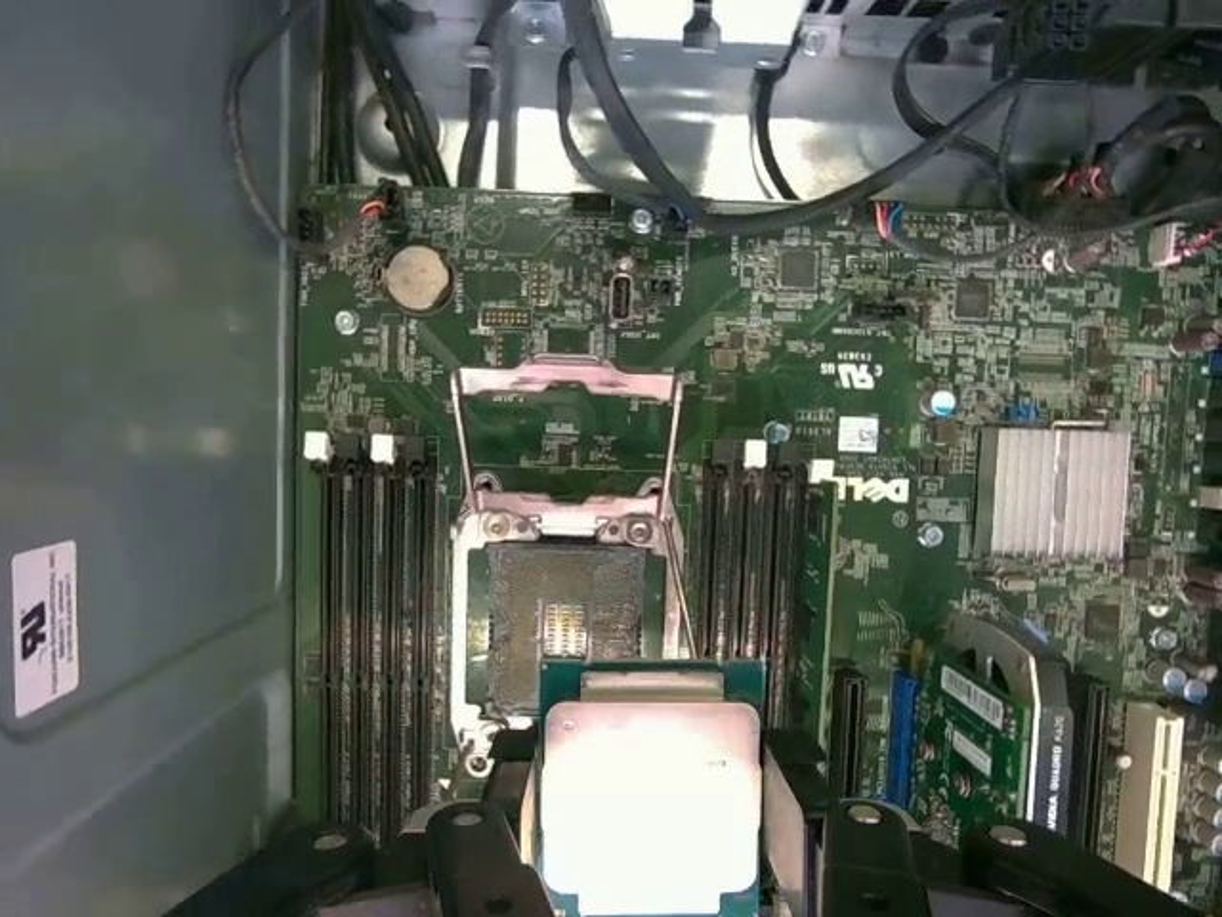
Taking min over x of the image's centre point and the heatsink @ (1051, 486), which would be picked, the centre or the object?

the centre

If one arm comes in from the left edge of the photo and another from the right, which arm is farther from the heatsink, left or right?

left

